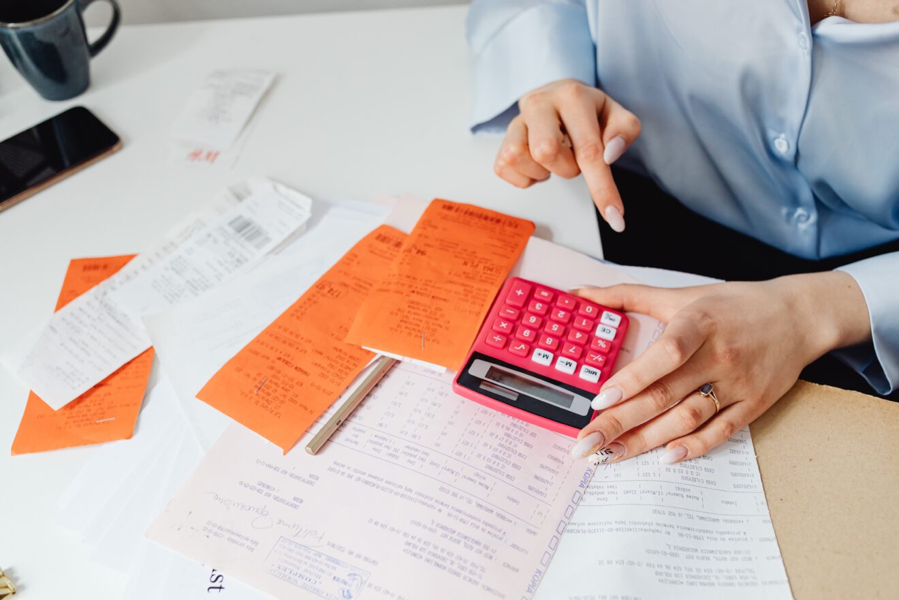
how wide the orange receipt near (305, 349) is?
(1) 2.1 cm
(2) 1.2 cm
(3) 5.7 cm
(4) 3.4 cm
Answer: (3)
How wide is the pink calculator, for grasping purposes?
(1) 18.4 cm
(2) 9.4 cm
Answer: (2)
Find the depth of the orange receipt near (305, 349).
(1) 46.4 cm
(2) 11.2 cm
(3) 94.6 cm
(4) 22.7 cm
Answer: (1)
